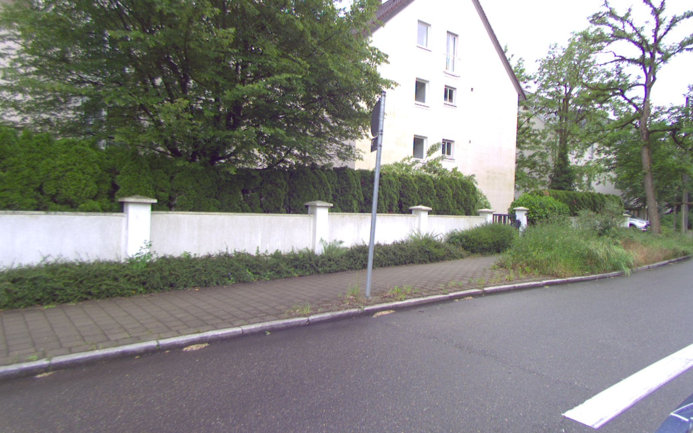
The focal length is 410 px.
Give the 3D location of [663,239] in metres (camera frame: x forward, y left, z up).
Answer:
(14.05, -10.96, -0.76)

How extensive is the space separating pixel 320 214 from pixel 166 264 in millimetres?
3670

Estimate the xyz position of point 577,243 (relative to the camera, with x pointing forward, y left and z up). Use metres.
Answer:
(10.12, -5.73, -0.65)

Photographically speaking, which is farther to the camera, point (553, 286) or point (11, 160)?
point (553, 286)

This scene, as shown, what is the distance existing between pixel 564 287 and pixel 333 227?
205 inches

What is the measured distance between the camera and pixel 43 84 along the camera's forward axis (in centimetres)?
631

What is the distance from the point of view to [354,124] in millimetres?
9914

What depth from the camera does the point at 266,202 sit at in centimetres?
918

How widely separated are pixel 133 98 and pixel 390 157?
13.1 meters

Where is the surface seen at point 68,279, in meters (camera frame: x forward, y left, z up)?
(5.90, 3.92, -0.86)

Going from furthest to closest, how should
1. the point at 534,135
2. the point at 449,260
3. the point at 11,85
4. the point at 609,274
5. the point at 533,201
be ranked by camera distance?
the point at 534,135, the point at 533,201, the point at 449,260, the point at 609,274, the point at 11,85

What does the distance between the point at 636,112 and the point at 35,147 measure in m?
20.7

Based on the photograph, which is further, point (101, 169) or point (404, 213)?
point (404, 213)

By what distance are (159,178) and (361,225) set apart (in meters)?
4.93

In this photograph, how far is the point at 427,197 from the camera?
13.1m

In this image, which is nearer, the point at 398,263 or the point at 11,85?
the point at 11,85

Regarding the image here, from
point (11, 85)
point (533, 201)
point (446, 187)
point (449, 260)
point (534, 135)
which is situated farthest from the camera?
point (534, 135)

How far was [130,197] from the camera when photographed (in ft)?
22.9

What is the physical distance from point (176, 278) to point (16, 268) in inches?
82.4

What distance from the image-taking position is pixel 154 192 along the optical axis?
781 cm

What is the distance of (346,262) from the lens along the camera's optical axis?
9.22m

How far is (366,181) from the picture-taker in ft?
38.0

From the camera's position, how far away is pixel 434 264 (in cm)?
1032
